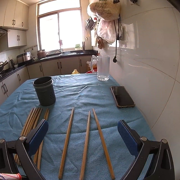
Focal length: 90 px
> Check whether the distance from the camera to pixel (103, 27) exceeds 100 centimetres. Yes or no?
No
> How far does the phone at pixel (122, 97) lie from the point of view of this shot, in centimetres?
Approximately 35 centimetres.
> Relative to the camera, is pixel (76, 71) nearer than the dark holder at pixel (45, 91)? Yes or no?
No
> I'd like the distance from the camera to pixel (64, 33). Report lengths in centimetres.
It's 170 centimetres away.
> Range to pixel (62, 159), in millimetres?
Depth: 138 millimetres.
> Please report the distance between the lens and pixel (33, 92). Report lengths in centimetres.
41 centimetres from the camera.
